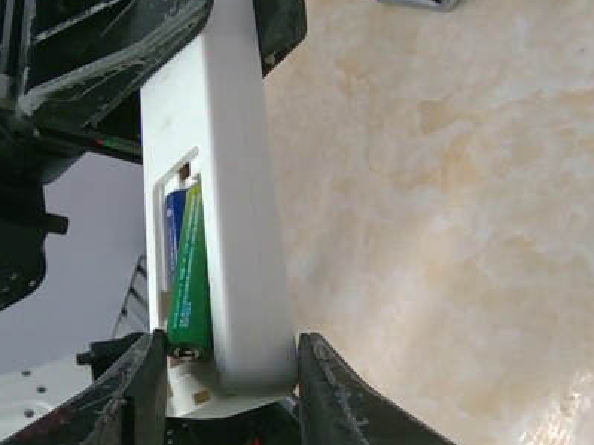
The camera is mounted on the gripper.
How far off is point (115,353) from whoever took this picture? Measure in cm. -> about 47.2 centimetres
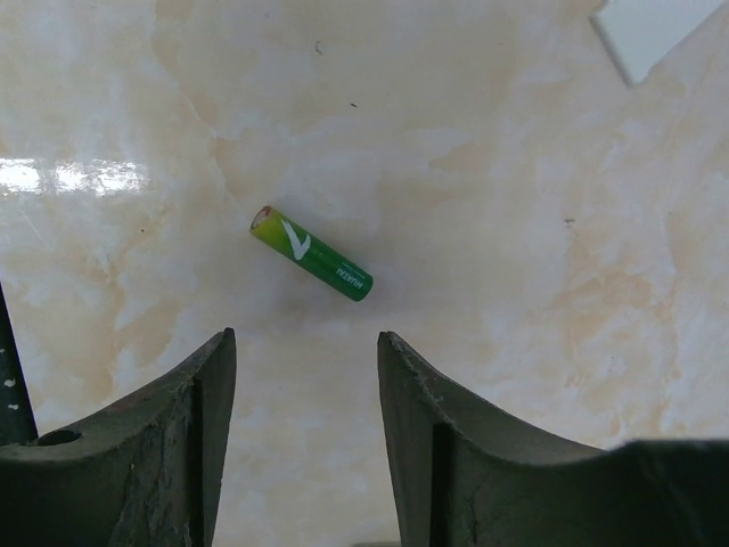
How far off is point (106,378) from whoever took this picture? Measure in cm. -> about 16.3 centimetres
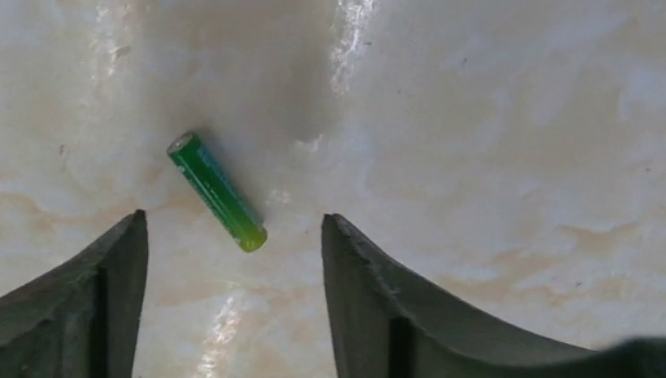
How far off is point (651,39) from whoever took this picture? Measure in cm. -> about 17.4 centimetres
